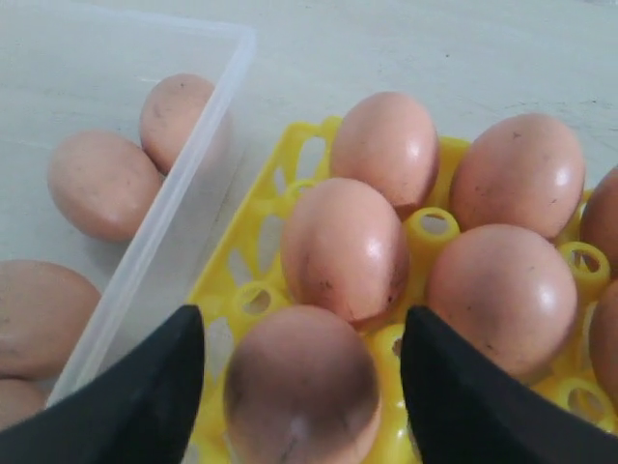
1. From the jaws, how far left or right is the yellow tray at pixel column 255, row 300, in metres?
left 0.015 m
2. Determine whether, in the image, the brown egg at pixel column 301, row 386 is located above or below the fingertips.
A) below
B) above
A
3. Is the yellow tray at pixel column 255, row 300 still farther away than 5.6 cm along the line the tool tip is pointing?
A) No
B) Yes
A
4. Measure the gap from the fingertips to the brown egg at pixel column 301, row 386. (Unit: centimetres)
1.5 cm
